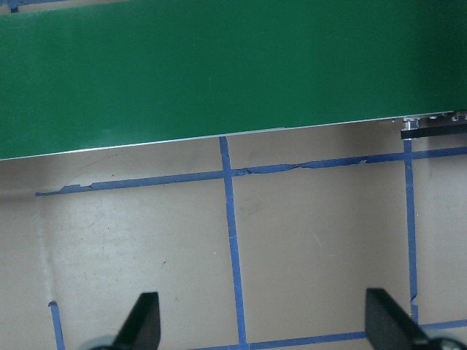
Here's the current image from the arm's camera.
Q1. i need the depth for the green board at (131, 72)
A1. roughly 35.8 cm

